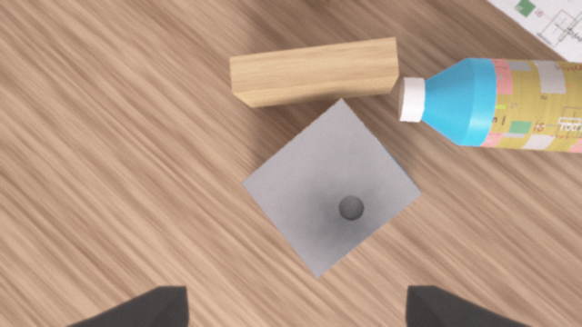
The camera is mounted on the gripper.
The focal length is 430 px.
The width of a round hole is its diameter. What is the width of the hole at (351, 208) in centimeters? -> 1.7cm
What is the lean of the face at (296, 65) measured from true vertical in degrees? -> 90°
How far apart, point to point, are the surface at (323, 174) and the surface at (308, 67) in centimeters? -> 7.2cm
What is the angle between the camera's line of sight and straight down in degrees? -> 7°
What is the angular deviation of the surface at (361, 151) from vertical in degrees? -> 90°
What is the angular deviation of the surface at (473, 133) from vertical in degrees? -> 36°
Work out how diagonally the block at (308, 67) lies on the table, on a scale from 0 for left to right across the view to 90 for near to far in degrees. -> 5°
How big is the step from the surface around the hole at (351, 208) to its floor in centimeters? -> 2.1cm
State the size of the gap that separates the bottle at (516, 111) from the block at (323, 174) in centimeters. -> 2.2cm
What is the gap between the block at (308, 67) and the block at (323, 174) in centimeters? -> 0.8cm
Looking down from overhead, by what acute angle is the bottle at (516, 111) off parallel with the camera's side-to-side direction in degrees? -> 4°
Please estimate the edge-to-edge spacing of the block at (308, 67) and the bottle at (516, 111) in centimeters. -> 0.6cm
